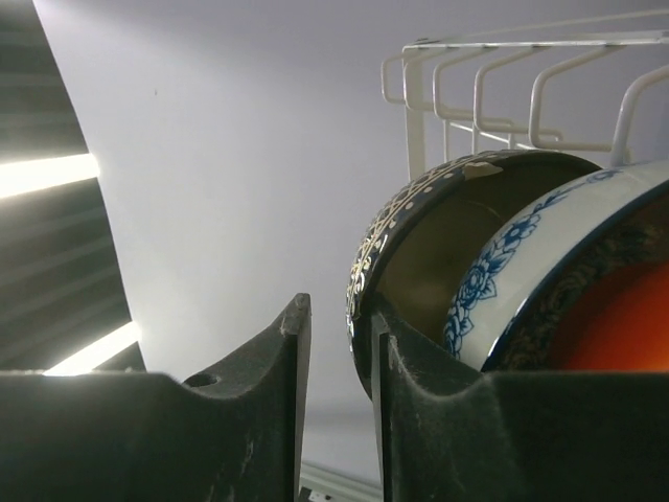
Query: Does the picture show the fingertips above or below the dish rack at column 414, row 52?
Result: below
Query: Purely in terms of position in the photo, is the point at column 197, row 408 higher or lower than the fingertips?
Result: lower
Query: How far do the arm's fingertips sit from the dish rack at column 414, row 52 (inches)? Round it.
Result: 8
